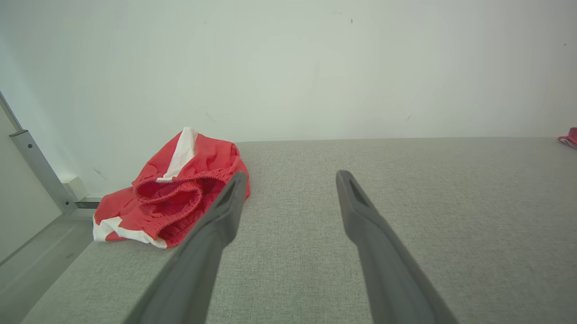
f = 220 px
ok so the spot at column 293, row 293 and the garment @ column 171, row 198, which one is further away from the camera in this shot the garment @ column 171, row 198
ok so the spot at column 130, row 168 and the spot at column 443, row 209, which one is further away from the camera in this shot the spot at column 130, row 168
ok so the spot at column 121, row 103 and the spot at column 133, row 177, which one is further away from the camera in this shot the spot at column 133, row 177
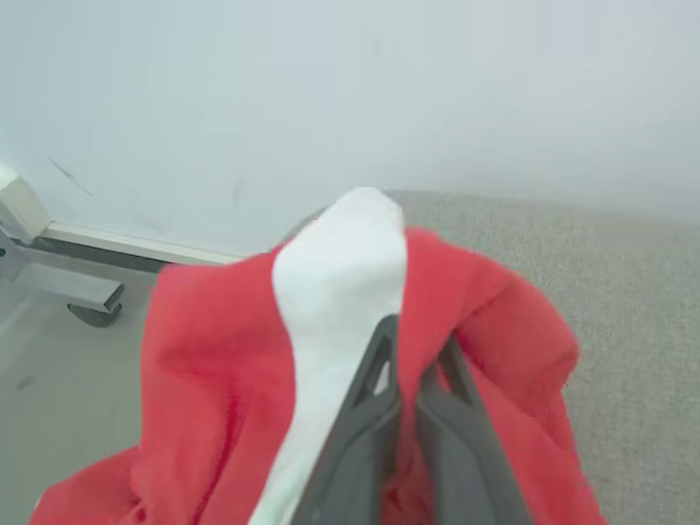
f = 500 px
ok so the spot at column 677, row 312 and the spot at column 280, row 105, which one is further away from the camera in this shot the spot at column 280, row 105
ok so the spot at column 610, row 108 and the spot at column 70, row 20, which one is further away from the camera in this shot the spot at column 70, row 20
ok so the spot at column 284, row 167 and the spot at column 693, row 43, which one is further away from the camera in this shot the spot at column 284, row 167
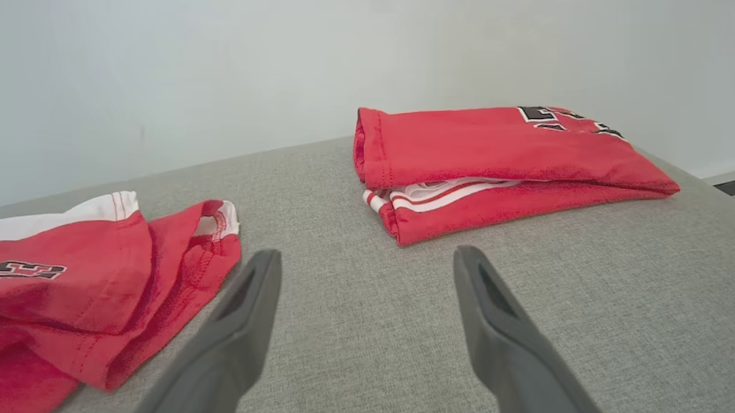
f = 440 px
ok so the jersey @ column 497, row 162 and the spot at column 664, row 332, which one is further away from the camera in this shot the jersey @ column 497, row 162
ok so the spot at column 401, row 394 and the spot at column 125, row 77, which one is further away from the camera in this shot the spot at column 125, row 77
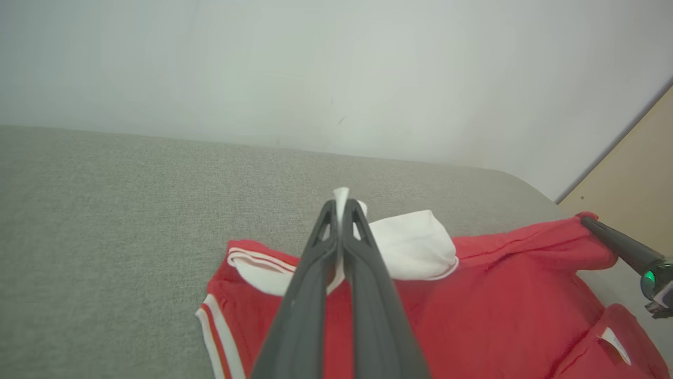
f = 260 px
ok so the spot at column 313, row 17 and the pale wall @ column 336, row 69, which one is further away from the camera in this shot the pale wall @ column 336, row 69
ok so the spot at column 71, row 323 and the spot at column 441, row 148, which one is further away from the camera in this shot the spot at column 441, row 148
